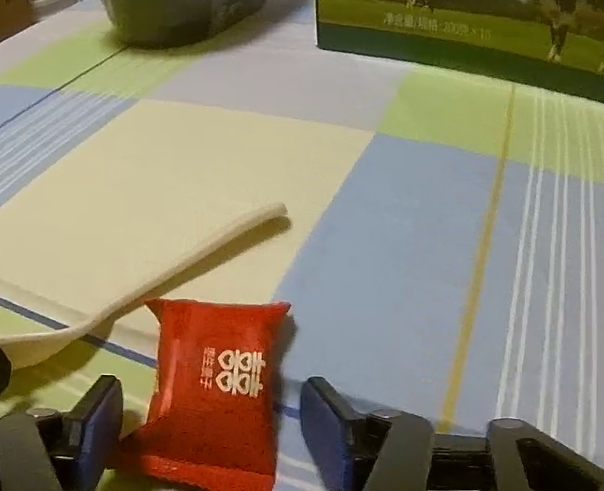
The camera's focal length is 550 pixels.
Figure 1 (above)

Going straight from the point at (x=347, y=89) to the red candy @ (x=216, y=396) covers 23.9 cm.
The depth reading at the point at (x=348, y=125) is 29.9 cm.
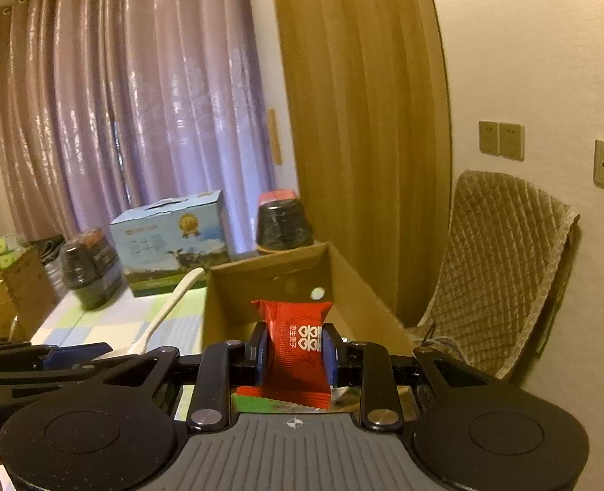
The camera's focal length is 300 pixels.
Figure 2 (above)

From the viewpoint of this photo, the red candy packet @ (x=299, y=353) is 12.9 cm away.
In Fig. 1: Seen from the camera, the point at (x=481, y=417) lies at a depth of 16.1 cm.
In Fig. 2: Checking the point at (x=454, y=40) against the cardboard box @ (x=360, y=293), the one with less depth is the cardboard box @ (x=360, y=293).
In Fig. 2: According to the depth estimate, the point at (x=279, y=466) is 4.2 cm from the camera.
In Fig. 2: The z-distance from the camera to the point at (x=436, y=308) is 91.8 cm.
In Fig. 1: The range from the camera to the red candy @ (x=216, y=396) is 14.8 cm.
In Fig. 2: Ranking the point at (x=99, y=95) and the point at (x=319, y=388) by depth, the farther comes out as the point at (x=99, y=95).
